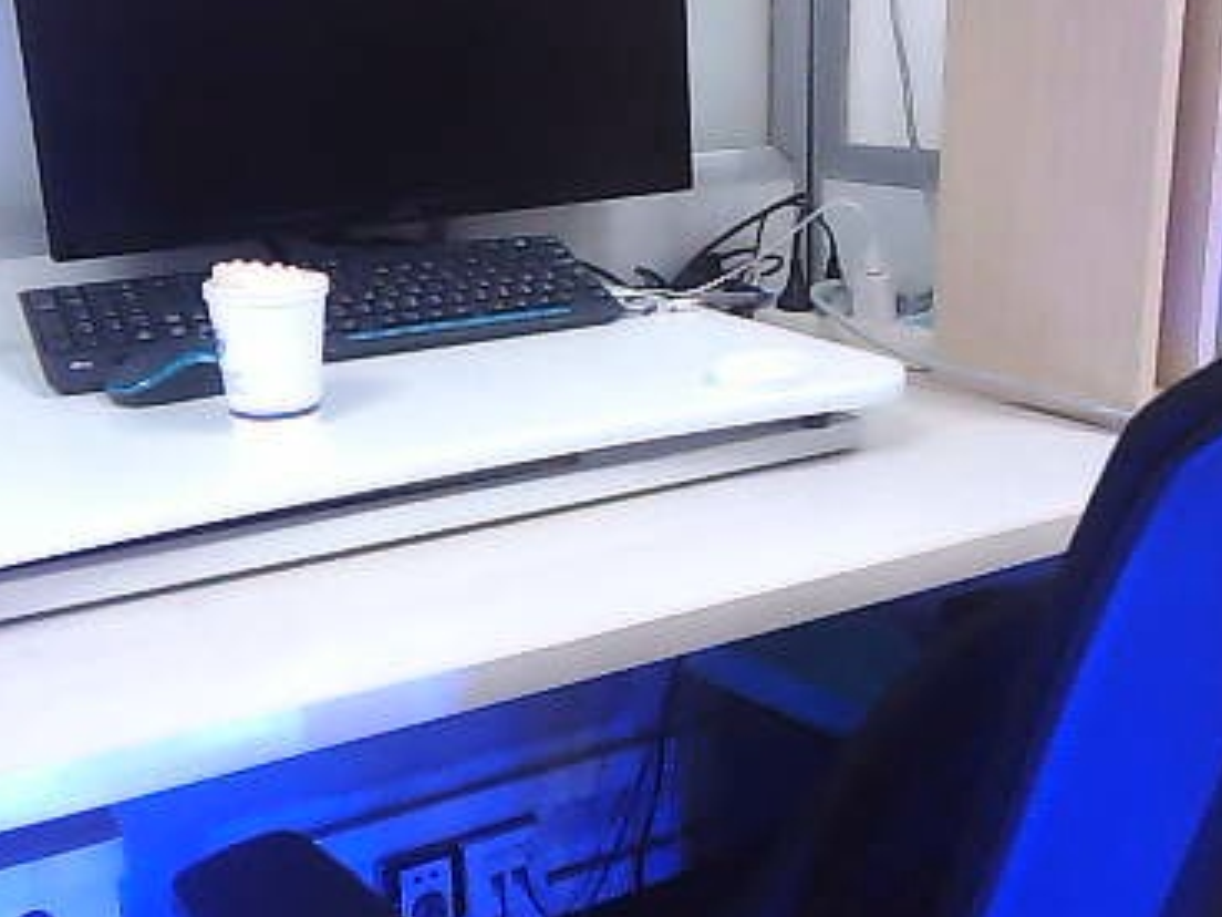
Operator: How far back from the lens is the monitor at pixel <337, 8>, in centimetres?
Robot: Approximately 120.1 cm.
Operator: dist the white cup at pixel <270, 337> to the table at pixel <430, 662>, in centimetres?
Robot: Roughly 27.9 cm in a straight line.
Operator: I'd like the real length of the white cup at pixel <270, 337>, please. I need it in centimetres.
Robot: It measures roughly 9.9 cm.
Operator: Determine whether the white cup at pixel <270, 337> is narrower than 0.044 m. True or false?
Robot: false
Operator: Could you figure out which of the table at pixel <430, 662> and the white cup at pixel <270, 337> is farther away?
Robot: That's the white cup.
